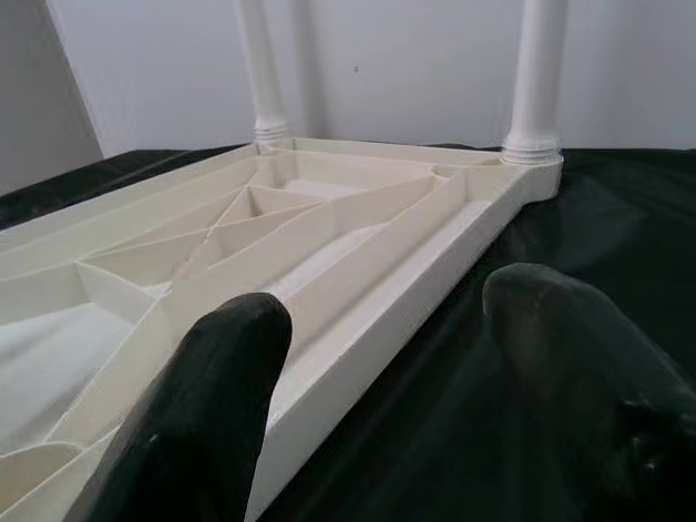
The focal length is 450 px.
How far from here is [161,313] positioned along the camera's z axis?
24.0 cm

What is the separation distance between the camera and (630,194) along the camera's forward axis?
0.395m

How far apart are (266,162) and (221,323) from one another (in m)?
0.445

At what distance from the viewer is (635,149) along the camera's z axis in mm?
482

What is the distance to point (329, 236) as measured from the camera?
0.355 meters

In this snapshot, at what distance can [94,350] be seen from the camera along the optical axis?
0.261 metres

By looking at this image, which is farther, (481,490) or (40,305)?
(40,305)

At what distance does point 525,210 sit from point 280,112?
31.5cm

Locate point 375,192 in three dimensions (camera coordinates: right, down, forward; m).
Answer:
(0.023, -0.058, 0.374)

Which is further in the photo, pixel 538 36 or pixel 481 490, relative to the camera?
pixel 538 36

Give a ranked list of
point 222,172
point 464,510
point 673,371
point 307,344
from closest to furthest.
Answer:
point 673,371, point 464,510, point 307,344, point 222,172

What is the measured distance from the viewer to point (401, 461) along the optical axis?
180 mm

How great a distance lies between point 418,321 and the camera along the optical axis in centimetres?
24.6

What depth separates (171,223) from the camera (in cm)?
38.9

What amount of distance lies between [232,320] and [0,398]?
22.5 centimetres

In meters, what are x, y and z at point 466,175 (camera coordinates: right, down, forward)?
(0.099, -0.072, 0.373)

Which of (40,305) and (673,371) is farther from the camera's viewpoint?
(40,305)

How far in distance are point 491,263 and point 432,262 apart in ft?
0.265

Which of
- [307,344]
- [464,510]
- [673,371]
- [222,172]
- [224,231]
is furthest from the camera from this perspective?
[222,172]

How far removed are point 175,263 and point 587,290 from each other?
11.79 inches

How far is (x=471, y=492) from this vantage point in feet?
0.545

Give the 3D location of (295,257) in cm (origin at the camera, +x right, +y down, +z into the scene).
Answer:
(-3.8, -0.3, 32.7)
